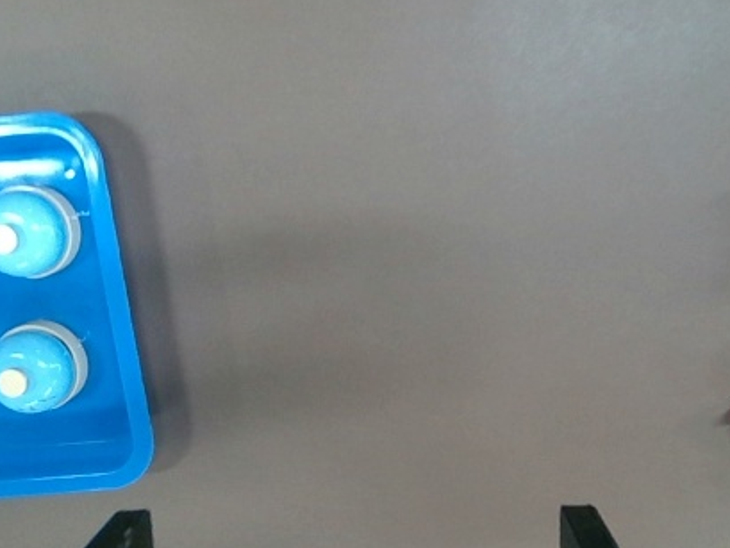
What's the distance from my viewpoint to the surface at [679, 347]? Roughly is fine. Spell it out.
eighteen inches

What's the distance from my viewpoint to the surface at [413, 456]? Roughly is fine. Spell it out.
twenty inches

What's the distance from my viewpoint to the surface at [254, 313]? Roughly is fine. Spell it out.
twenty inches

What's the distance from my viewpoint to the surface at [206, 275]? Roughly is fine. Spell it out.
nineteen inches

What's the distance from my viewpoint to the surface at [389, 313]? Roughly is fine. Spell it out.
nineteen inches

What's the distance from my viewpoint to the surface at [143, 306]? Roughly is fine. Spell it out.
twenty inches

